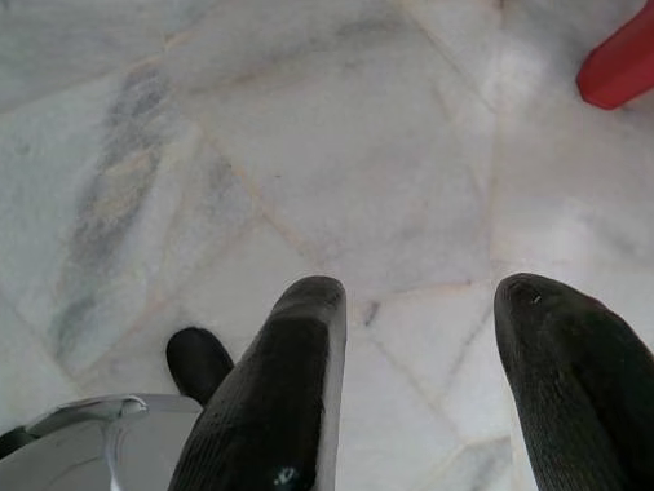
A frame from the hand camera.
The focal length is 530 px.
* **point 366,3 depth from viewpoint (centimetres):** 67.6
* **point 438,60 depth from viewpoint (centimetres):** 67.1
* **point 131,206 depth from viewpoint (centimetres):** 65.4
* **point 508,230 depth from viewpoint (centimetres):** 65.5
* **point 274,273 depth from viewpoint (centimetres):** 64.7
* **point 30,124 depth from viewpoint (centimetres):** 66.1
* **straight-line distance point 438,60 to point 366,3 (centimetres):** 11.8
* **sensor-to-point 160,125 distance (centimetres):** 66.0
